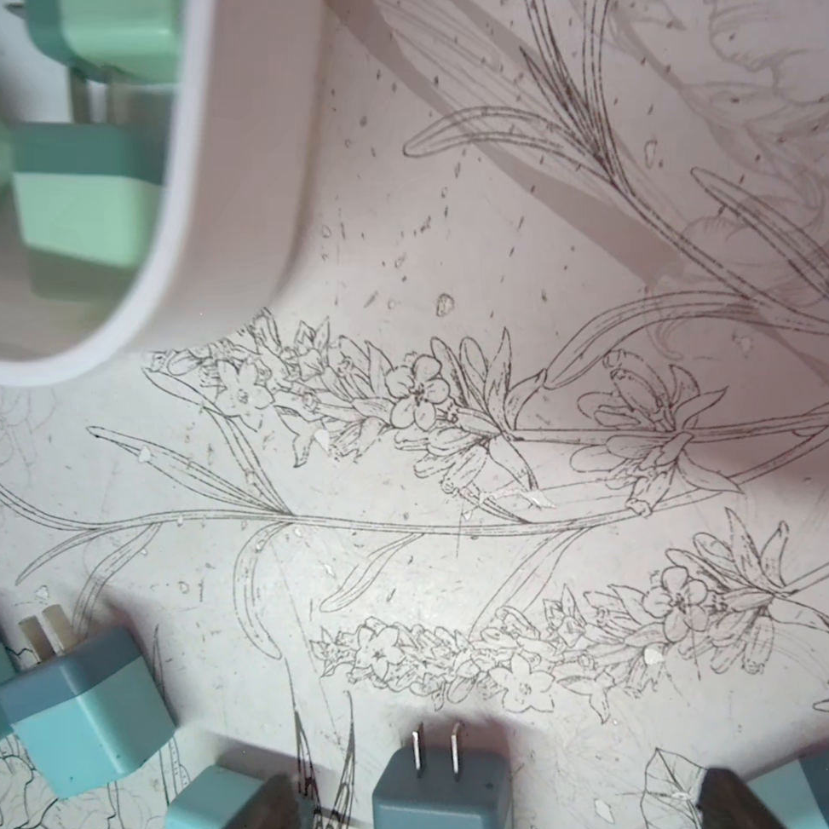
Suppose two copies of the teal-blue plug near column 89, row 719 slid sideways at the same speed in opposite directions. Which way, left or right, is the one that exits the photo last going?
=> Right
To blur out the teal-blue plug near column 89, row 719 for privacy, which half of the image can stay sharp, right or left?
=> Right
